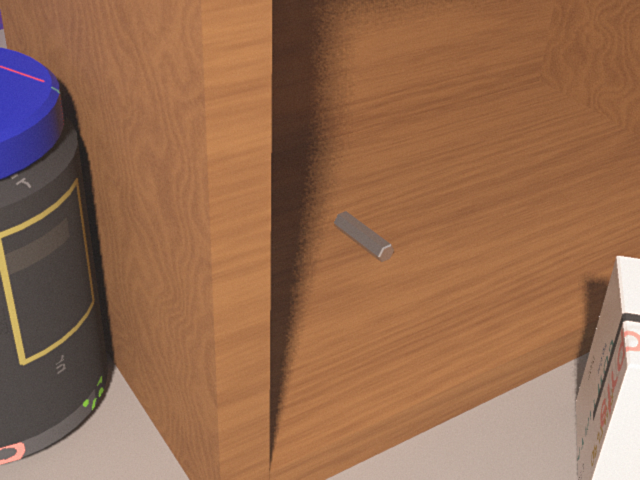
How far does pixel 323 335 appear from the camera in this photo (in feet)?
1.153

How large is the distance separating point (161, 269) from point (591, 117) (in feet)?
1.065

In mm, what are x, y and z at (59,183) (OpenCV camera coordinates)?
(-80, -17, 276)

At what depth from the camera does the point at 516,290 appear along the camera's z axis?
14.93 inches

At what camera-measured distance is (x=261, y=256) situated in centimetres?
24.2

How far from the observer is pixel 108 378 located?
1.157 ft

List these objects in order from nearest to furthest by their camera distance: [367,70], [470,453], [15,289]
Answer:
[15,289]
[470,453]
[367,70]

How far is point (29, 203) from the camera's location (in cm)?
26.6

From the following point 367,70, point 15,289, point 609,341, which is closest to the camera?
point 15,289

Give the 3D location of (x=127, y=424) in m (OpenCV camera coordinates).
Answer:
(-0.071, 0.068, 0.333)

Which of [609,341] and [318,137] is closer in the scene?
[609,341]

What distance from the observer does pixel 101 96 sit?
27.3cm

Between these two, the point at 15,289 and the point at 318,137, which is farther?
the point at 318,137

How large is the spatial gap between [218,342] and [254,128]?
6.5 cm

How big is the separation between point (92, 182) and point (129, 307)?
0.045 meters

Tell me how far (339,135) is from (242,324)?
0.810 ft

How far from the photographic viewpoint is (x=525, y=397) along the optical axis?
352 mm

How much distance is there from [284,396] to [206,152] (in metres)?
0.134

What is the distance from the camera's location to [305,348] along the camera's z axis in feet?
1.132

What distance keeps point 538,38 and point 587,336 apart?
228 millimetres

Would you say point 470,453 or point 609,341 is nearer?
point 609,341

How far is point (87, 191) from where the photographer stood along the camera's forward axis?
12.55 inches

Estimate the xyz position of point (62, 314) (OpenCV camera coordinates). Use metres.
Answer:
(-0.084, 0.024, 0.296)
